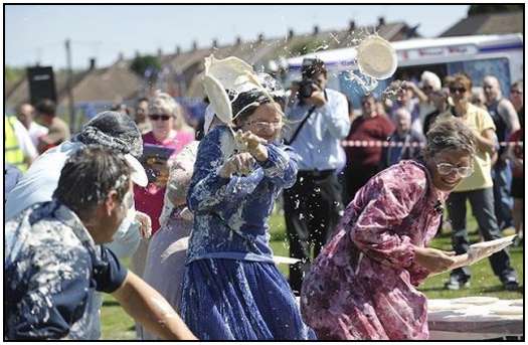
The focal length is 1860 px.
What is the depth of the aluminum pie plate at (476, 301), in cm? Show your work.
Opposite edges: (452, 299), (499, 299)
Physical size ≈ 28.8 cm
Size in pixels = 499 - 452 = 47 px
Depth = focal length * physical size / size in pixels = 1860 * 28.8 / 47 = 1139.7 cm
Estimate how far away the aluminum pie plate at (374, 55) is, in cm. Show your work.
Opposite edges: (376, 35), (376, 79)
Physical size ≈ 22.0 cm
Size in pixels = 79 - 35 = 44 px
Depth = focal length * physical size / size in pixels = 1860 * 22.0 / 44 = 930.0 cm
